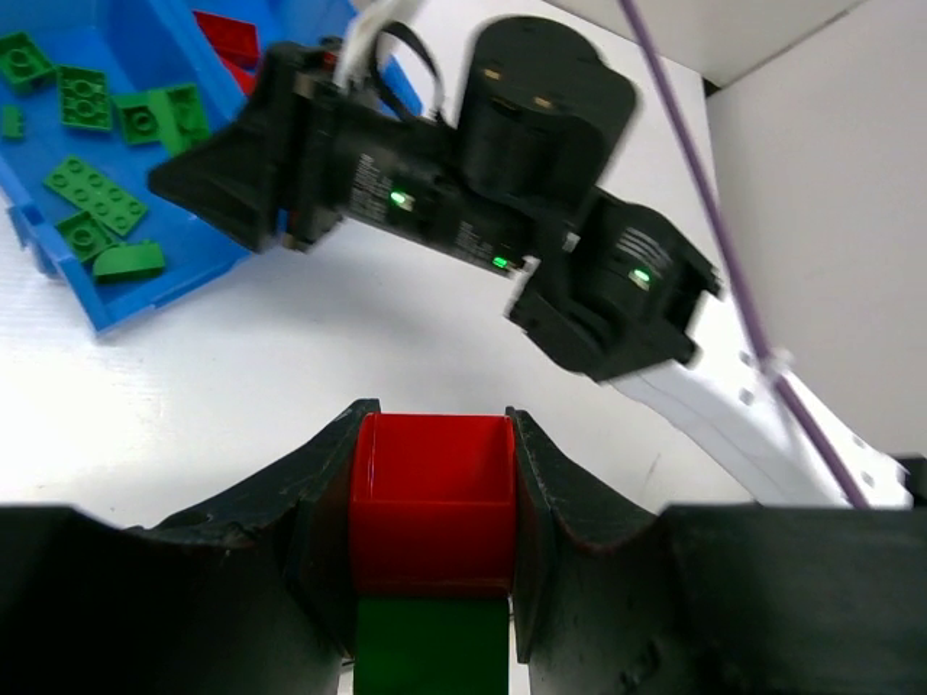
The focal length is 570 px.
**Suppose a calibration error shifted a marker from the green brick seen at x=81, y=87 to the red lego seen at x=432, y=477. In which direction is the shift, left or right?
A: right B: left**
A

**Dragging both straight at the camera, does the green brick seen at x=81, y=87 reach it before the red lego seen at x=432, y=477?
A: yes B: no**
B

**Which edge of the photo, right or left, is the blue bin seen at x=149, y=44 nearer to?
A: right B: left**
B

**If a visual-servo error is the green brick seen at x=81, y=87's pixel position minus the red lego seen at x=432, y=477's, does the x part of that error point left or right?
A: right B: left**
B

